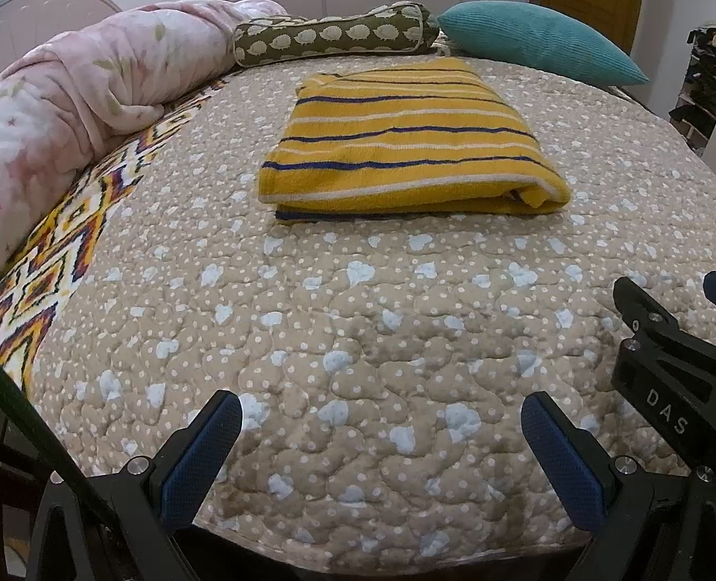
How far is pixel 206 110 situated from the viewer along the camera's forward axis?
16.42 inches

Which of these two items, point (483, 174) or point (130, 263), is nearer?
point (483, 174)

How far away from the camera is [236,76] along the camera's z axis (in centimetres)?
56.3

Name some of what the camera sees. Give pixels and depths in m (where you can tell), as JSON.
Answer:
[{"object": "rolled pink floral duvet", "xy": [63, 126]}, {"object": "olive patterned bolster", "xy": [332, 34], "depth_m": 0.484}, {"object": "teal pillow", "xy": [536, 45], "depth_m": 0.398}, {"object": "beige dotted quilt", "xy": [385, 335], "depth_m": 0.161}]

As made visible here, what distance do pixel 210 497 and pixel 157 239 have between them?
0.196 metres

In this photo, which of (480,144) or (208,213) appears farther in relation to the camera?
(208,213)

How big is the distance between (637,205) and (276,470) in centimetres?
34.5

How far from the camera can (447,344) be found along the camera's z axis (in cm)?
15.5

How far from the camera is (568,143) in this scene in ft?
0.926

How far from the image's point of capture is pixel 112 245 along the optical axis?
23.1 centimetres

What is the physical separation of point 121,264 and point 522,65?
2.159 ft

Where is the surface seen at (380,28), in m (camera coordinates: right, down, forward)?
(0.029, -0.475, 0.460)

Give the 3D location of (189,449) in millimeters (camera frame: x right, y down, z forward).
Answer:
(-48, 44, 77)

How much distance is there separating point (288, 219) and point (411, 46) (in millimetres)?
508

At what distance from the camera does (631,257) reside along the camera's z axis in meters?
0.180

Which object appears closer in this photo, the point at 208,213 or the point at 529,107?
the point at 208,213

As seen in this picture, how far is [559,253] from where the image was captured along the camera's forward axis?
0.187 meters

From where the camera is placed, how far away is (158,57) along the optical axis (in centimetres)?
38.0
